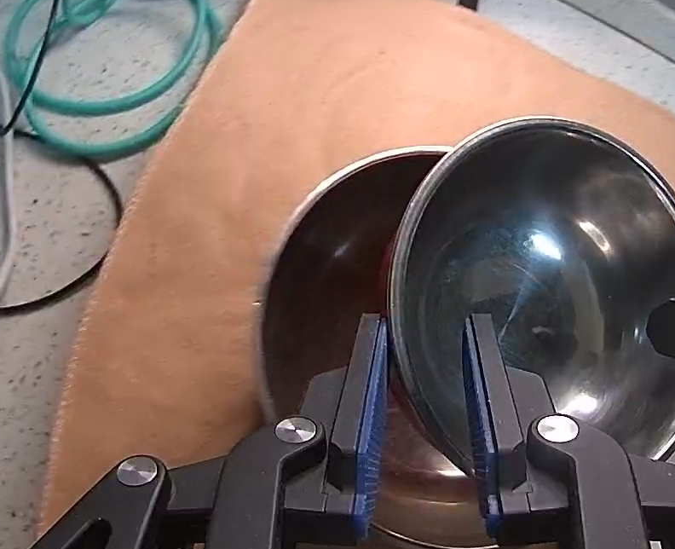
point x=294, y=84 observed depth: 26.4 cm.
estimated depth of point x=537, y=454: 7.6 cm.
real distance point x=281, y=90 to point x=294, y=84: 0.9 cm.
